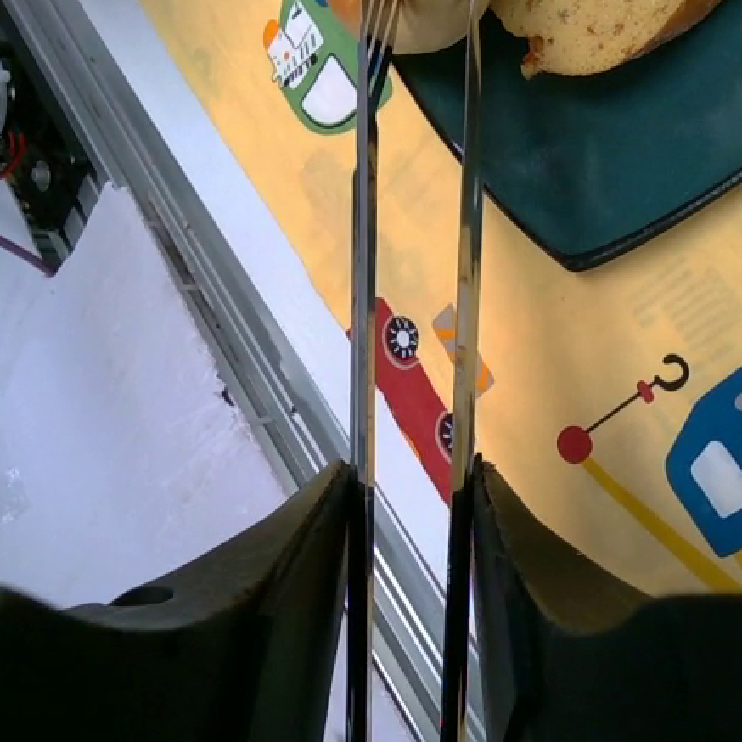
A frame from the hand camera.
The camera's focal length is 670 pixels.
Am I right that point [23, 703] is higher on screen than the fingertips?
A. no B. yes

A.

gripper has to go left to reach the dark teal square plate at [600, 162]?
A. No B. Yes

A.

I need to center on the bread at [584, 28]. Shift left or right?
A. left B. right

B.

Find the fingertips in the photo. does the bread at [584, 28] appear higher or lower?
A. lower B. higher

B.

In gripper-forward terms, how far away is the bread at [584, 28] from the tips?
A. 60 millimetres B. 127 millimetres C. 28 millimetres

B.

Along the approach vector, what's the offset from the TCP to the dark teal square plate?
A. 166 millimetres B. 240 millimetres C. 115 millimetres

C.

